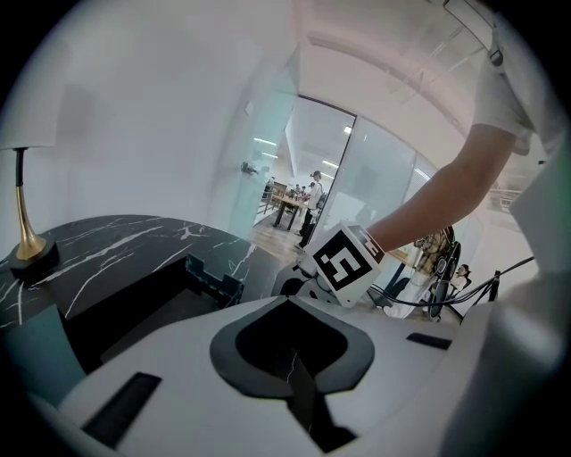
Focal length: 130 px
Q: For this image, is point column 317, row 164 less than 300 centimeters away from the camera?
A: yes
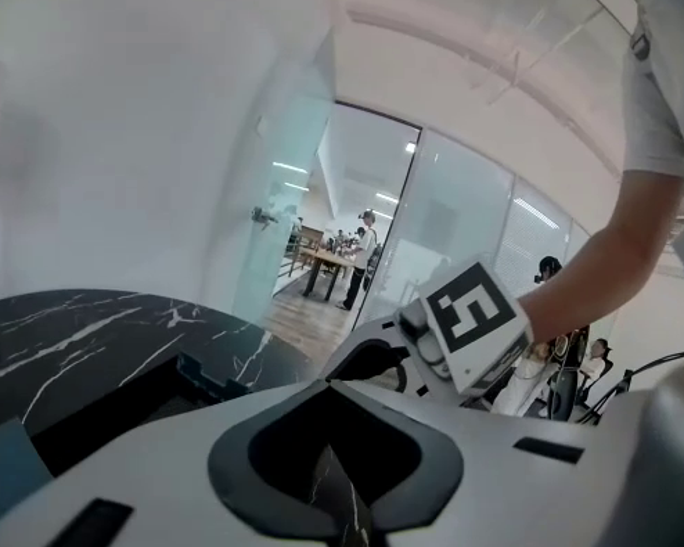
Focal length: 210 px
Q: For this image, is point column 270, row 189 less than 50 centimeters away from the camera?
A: no
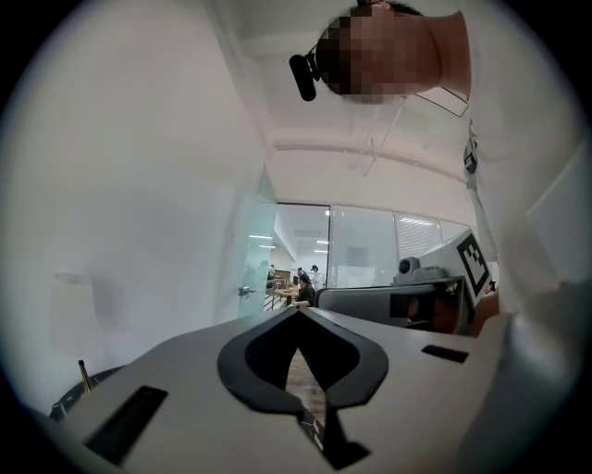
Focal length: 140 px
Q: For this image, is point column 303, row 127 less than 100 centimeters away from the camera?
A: no
